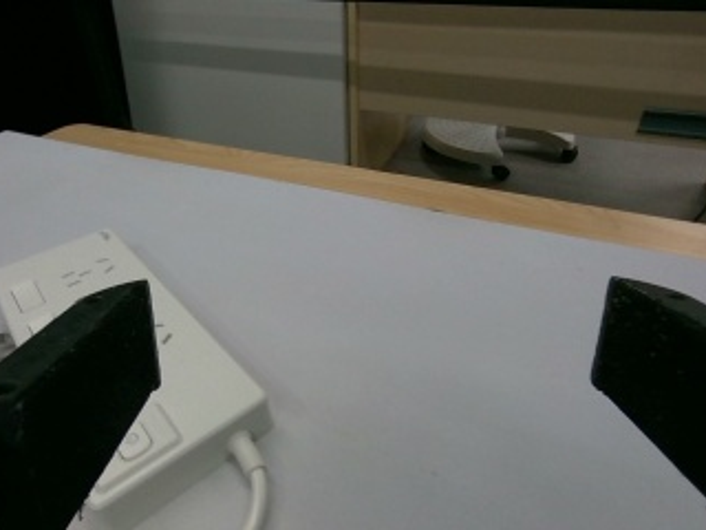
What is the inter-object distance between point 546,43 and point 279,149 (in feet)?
2.820

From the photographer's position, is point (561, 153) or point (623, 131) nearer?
point (623, 131)

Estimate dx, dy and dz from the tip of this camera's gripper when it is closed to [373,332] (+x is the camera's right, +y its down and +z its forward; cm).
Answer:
(0.9, 3.5, 18.6)

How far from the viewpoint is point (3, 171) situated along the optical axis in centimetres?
49.9

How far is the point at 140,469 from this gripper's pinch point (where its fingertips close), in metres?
0.149

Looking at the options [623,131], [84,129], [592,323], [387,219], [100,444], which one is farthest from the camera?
[623,131]

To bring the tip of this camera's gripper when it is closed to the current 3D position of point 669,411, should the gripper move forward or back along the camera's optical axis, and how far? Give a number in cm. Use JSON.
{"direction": "back", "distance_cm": 3.2}

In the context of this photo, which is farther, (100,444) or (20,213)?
(20,213)

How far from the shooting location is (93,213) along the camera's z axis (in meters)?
0.421

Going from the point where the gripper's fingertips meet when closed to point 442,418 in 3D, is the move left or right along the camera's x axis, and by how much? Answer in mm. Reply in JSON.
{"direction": "right", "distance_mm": 42}

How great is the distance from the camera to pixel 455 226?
0.398 meters

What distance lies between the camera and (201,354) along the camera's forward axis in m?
0.250

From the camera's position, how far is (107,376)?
75 mm

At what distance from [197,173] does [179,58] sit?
4.176 ft

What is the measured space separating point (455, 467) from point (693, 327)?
172mm

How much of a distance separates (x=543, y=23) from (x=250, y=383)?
1.283 metres

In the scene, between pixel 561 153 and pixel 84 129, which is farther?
pixel 561 153

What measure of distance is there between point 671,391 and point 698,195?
6.463 feet

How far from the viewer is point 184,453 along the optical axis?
0.674ft

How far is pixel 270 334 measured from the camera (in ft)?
0.976

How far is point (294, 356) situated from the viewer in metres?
0.283

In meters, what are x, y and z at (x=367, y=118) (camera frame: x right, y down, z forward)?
(0.045, -0.486, 1.591)

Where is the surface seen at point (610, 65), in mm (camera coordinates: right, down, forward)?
(638, -497, 1214)

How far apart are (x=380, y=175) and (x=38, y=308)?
0.343 metres

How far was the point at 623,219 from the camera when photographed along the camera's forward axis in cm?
43.5

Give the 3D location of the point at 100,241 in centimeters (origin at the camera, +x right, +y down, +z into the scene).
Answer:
(-18.3, -1.7, 33.8)

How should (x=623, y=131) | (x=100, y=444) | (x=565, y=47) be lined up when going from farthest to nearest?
(x=623, y=131) > (x=565, y=47) > (x=100, y=444)
